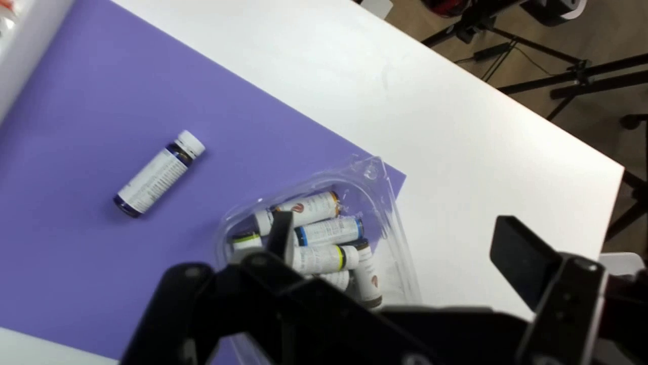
- Between the container at x=398, y=253 and the surface at x=537, y=38, what's the distance? Reply in plain English.
- A straight line from the container at x=398, y=253 to the surface at x=537, y=38 would be 147.2 cm long.
- The surface at x=537, y=38 or the container at x=398, y=253, farther from camera? Reply in plain English.
- Seen from the camera, of the surface at x=537, y=38 and the container at x=398, y=253 the further one is the surface at x=537, y=38.
- The surface at x=78, y=102 or the surface at x=406, y=78, farther from camera? Reply in plain English.
- Of the surface at x=78, y=102 and the surface at x=406, y=78, the one farther from the camera is the surface at x=406, y=78.
- Tell me the distance between the surface at x=215, y=39 and the surface at x=539, y=135. Reply in plain English.
- The surface at x=539, y=135 lies at a distance from the surface at x=215, y=39 of about 39.0 cm.
- Find the distance between the surface at x=542, y=79 and the surface at x=78, y=102. Reply in plain English.
- From the surface at x=542, y=79 to the surface at x=78, y=102 it is 115.2 cm.
